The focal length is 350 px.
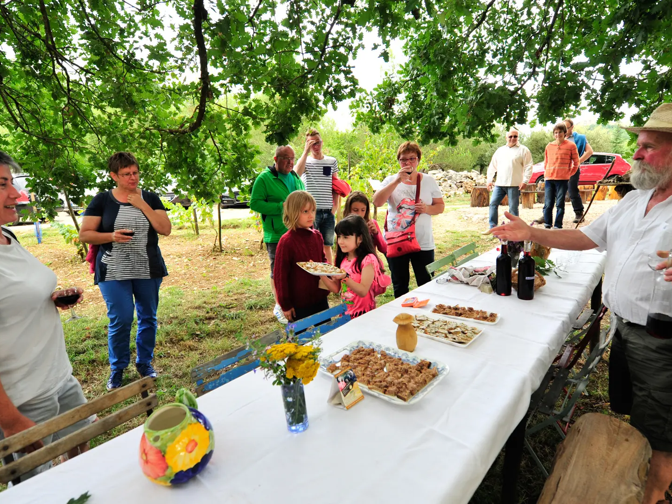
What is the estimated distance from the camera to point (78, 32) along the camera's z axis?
4528 millimetres

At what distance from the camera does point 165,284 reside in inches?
249

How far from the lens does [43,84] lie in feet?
10.7

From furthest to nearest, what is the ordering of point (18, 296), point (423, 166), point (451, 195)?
point (451, 195)
point (423, 166)
point (18, 296)

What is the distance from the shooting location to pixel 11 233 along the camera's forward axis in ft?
5.54

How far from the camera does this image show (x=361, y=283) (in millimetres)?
2660

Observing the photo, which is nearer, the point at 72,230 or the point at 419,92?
the point at 419,92

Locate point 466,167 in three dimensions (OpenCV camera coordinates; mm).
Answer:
(9303, -6050, 25209)

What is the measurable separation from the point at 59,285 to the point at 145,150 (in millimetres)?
4183

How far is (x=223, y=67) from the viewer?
2806 mm

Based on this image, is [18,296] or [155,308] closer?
[18,296]

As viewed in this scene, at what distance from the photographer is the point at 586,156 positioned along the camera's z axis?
7323mm

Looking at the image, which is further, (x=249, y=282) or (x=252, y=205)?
(x=249, y=282)

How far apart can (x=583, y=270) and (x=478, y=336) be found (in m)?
1.89

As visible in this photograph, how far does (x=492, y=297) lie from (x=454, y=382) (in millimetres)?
1262

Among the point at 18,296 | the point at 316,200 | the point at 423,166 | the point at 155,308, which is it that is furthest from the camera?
the point at 423,166

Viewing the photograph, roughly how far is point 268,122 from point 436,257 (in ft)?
15.5

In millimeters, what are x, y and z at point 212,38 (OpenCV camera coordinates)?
(-1005, -1736, 2847)

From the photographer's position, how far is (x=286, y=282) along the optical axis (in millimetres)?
2807

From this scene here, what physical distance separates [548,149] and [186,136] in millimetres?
6356

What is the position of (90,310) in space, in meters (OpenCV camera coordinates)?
(-3.69, 0.88, 5.22)

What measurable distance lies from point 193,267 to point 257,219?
2415 mm

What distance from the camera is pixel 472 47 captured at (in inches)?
137
